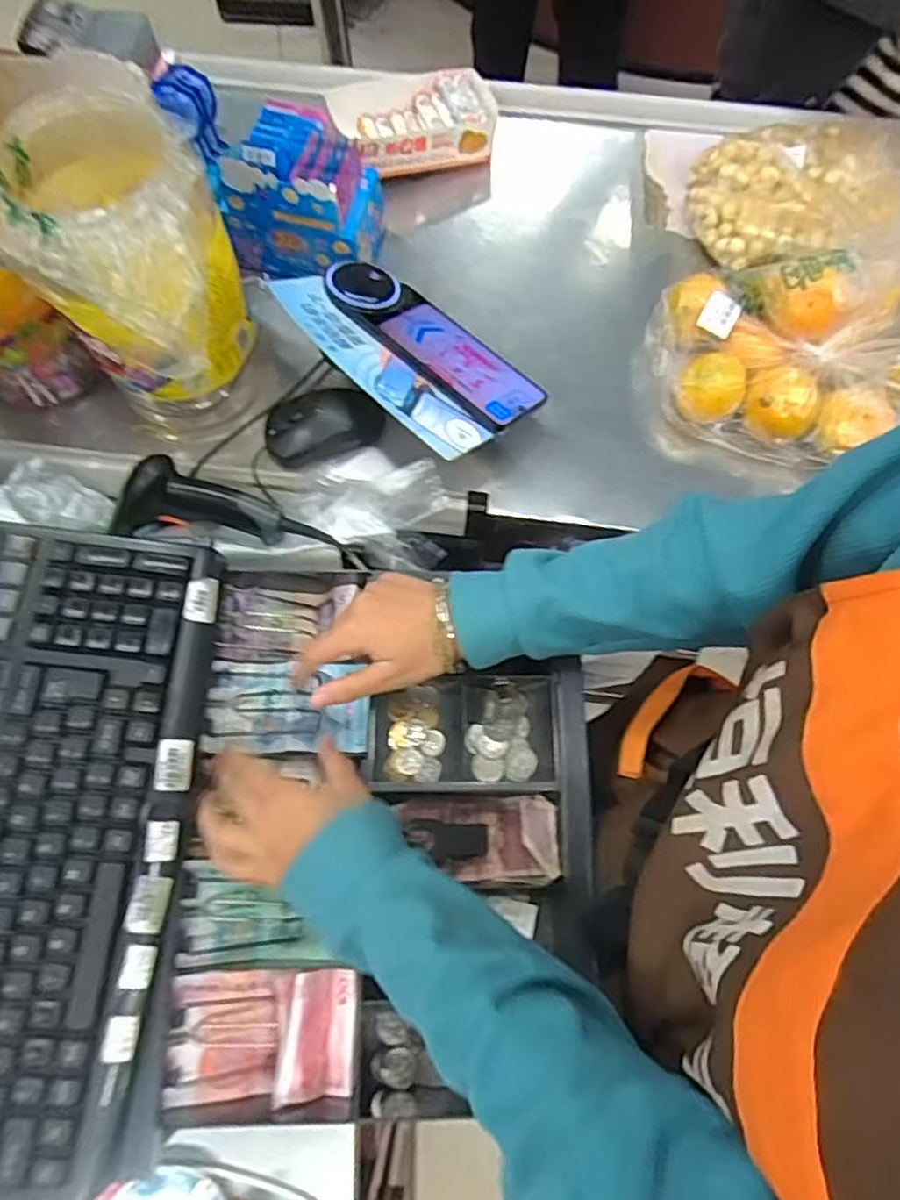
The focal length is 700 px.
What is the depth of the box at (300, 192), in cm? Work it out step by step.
Endpoints: (280, 103), (280, 279)
Physical size ~ 17.2 cm
Size in pixels = 279 - 103 = 176 px
Depth = focal length * physical size / size in pixels = 700 * 17.2 / 176 = 68.4 cm
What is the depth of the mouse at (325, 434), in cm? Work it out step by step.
Endpoints: (264, 447), (383, 410)
Physical size ~ 11.6 cm
Size in pixels = sqrt((383 - 264)**2 + (447 - 410)**2) = 125 px
Depth = focal length * physical size / size in pixels = 700 * 11.6 / 125 = 65.0 cm
